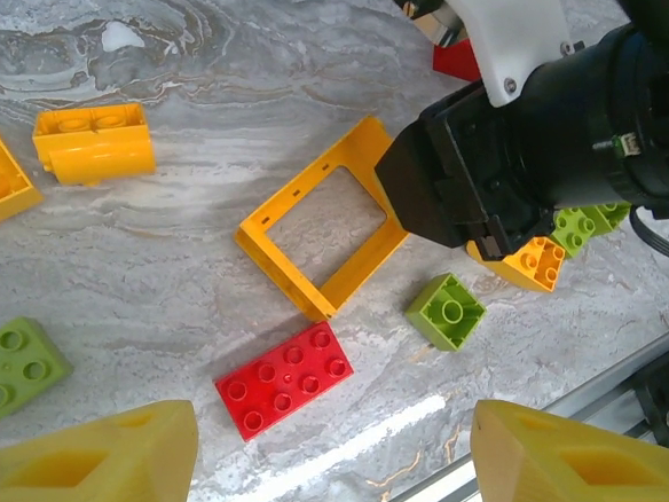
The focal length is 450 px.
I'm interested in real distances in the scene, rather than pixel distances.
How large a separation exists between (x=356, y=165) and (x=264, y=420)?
0.150 m

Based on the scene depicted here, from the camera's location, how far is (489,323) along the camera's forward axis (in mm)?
284

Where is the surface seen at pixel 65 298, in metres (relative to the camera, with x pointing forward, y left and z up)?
(0.212, 0.129, -0.023)

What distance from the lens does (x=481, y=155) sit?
0.165m

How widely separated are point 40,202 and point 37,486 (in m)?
0.195

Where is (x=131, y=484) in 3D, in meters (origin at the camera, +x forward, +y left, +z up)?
(0.064, 0.030, -0.034)

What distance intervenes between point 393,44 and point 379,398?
22.9 cm

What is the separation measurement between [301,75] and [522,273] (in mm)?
183

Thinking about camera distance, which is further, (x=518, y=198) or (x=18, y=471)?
(x=518, y=198)

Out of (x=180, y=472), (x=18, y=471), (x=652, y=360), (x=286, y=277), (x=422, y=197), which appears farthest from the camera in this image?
(x=652, y=360)

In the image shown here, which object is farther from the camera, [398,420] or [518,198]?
[398,420]

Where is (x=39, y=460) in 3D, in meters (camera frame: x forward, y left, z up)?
(0.066, 0.045, -0.032)

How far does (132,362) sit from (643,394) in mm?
325

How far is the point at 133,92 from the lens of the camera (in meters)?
0.242

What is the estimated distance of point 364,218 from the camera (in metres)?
0.271

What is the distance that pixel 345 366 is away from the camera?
0.227m

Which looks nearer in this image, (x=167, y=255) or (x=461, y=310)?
(x=167, y=255)

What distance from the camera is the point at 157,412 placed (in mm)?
81

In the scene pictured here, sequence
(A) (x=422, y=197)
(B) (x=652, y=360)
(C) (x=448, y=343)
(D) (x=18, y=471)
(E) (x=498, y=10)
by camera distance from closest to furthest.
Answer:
(D) (x=18, y=471) → (E) (x=498, y=10) → (A) (x=422, y=197) → (C) (x=448, y=343) → (B) (x=652, y=360)

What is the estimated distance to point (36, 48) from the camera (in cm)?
23.1

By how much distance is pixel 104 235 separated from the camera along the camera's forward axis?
0.734ft

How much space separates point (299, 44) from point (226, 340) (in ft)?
0.610

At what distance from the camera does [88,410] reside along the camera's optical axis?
20.6 cm
